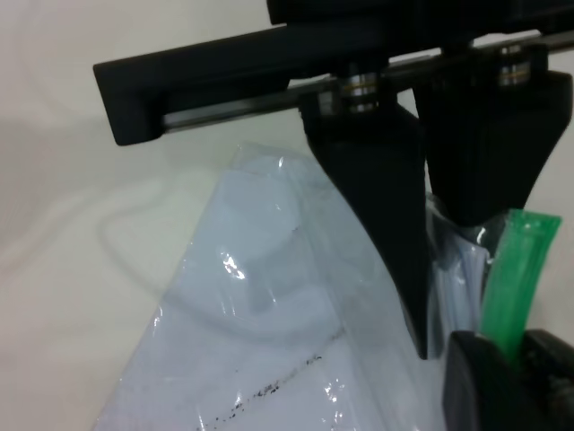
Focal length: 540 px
The point at (302, 253) has a depth from the camera of 30.3 centimetres.
Along the camera's viewing axis, the point at (140, 312) is 29.9 centimetres out.
The image puts the point at (82, 64) at a depth of 39.5 centimetres.
The z-distance from the camera to the point at (253, 224) is 31.4 centimetres.
